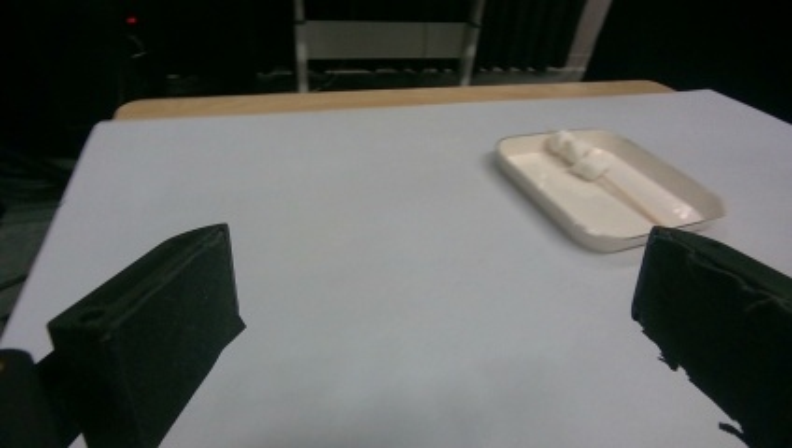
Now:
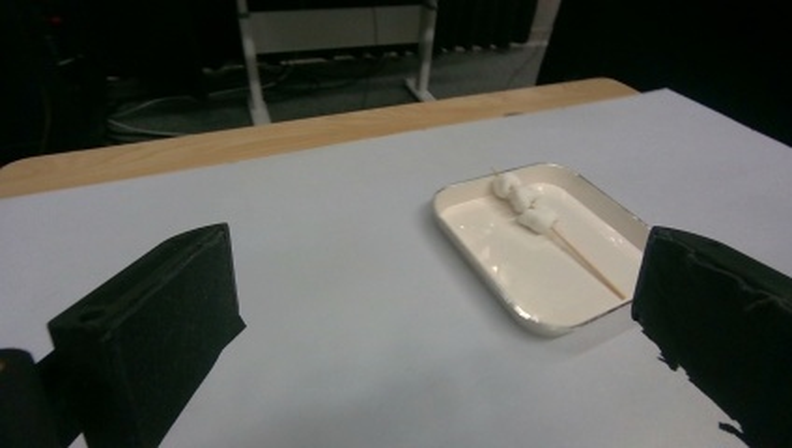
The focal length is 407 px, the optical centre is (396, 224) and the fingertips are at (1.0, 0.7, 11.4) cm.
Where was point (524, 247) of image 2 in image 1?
[576, 191]
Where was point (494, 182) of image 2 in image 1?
[549, 138]
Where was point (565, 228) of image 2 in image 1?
[615, 177]
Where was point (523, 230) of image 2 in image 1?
[576, 178]
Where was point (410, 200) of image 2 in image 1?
[469, 150]
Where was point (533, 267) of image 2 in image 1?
[586, 204]
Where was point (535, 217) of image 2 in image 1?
[588, 165]
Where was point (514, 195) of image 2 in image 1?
[568, 147]
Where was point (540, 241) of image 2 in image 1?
[592, 187]
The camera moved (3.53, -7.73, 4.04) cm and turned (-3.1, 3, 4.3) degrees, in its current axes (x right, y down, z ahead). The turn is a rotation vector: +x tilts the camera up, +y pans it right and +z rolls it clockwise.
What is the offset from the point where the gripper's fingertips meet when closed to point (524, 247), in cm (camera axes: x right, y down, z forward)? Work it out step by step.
Same point in image 1: (576, 191)
Lens distortion: small
Without the rotation = (576, 191) rotated by (3.1, -3, -4.3) degrees = (548, 157)
Disparity in y = 157 - 247 = -90 px
Pixels from centre = 157 - 224 = -67 px
Depth = (focal length × move down - pixels from centre × move ahead) / disparity = (407 × (-7.73) - (-67) × 4.04) / (-90) = (-3146.11 - (-270.68)) / (-90) = -2875.43 / (-90) = 31.9 cm
Right of the camera = (x - centre x) × depth / focal length = (524 - 396) × 31.9 / 407 = 10.0 cm
Down from the camera = (y - centre y) × depth / focal length = (247 - 224) × 31.9 / 407 = 1.8 cm
From the fingertips = (right, down, depth) - fingertips = (10.0, 1.8, 31.9) - (1.0, 0.7, 11.4) = (9.0, 1.1, 20.5) cm
Between the fingers? no
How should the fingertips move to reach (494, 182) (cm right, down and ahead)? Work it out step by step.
Same point in image 1: (549, 138)
Lens distortion: small
Without the rotation = (549, 138) rotated by (3.1, -3, -4.3) degrees = (519, 106)
Disparity in y = 106 - 182 = -76 px
Pixels from centre = 106 - 224 = -118 px
Depth = (focal length × move down - pixels from centre × move ahead) / disparity = (407 × (-7.73) - (-118) × 4.04) / (-76) = (-3146.11 - (-476.72)) / (-76) = -2669.39 / (-76) = 35.1 cm
Right of the camera = (x - centre x) × depth / focal length = (494 - 396) × 35.1 / 407 = 8.5 cm
Down from the camera = (y - centre y) × depth / focal length = (182 - 224) × 35.1 / 407 = -3.6 cm
From the fingertips = (right, down, depth) - fingertips = (8.5, -3.6, 35.1) - (1.0, 0.7, 11.4) = (7.5, -4.3, 23.7) cm
Between the fingers? no
